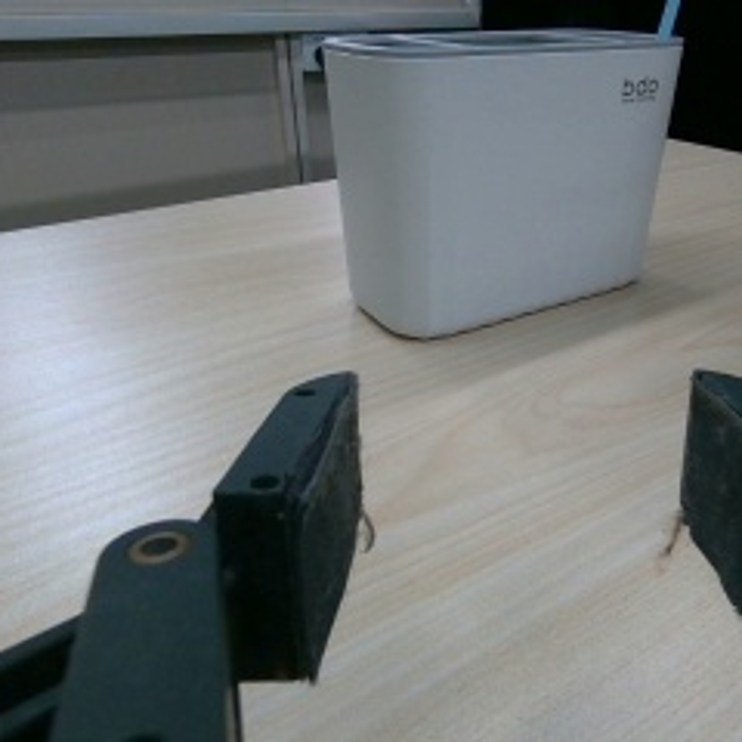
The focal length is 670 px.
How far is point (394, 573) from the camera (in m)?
0.171
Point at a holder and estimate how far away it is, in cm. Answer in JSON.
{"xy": [505, 171], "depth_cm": 25.7}
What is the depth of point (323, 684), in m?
0.144
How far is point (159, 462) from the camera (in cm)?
21.0
